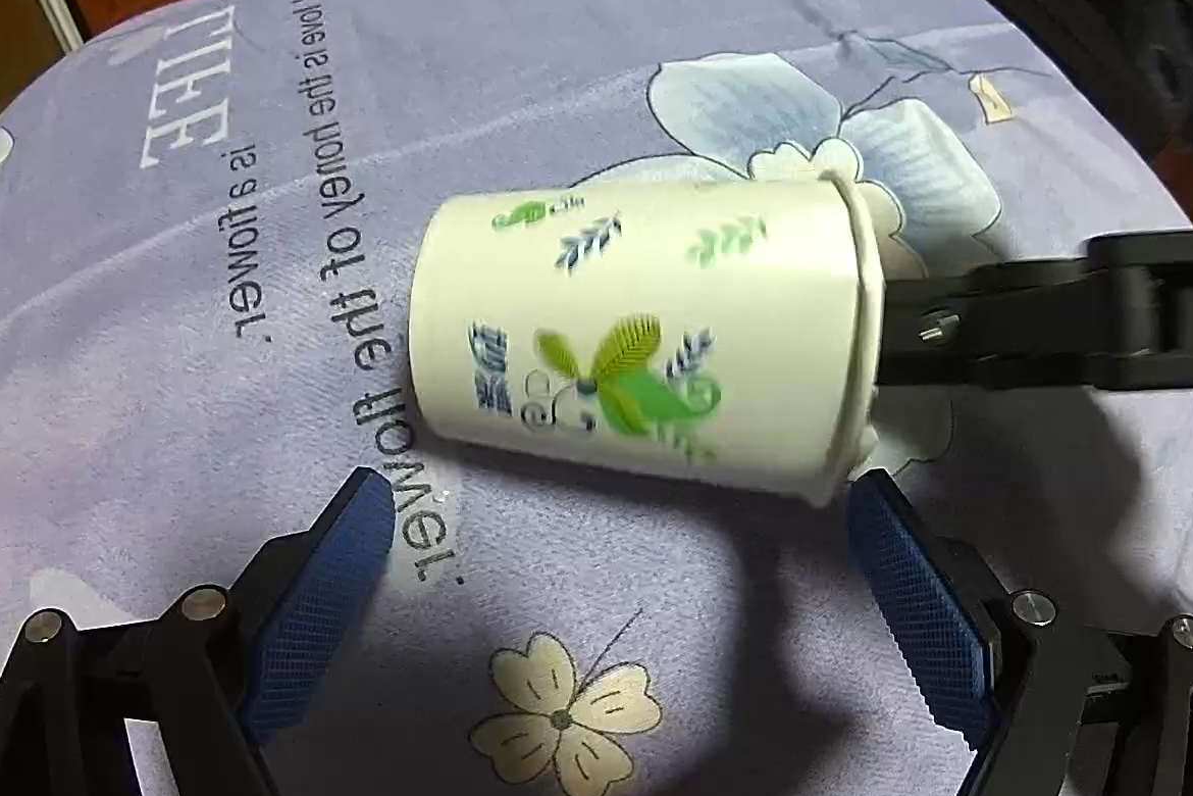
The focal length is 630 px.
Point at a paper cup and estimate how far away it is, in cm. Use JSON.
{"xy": [649, 328], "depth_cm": 10.2}
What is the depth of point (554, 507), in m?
0.141
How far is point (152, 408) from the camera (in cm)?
13.8
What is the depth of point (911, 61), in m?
0.250
